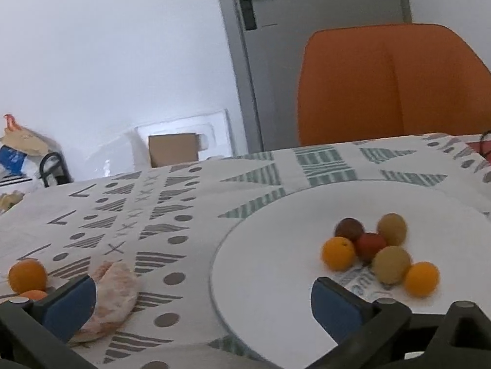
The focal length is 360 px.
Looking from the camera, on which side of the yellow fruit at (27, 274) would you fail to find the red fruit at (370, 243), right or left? left
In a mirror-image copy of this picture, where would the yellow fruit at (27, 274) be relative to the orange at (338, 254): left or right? right
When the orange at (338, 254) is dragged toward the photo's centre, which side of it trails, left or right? right
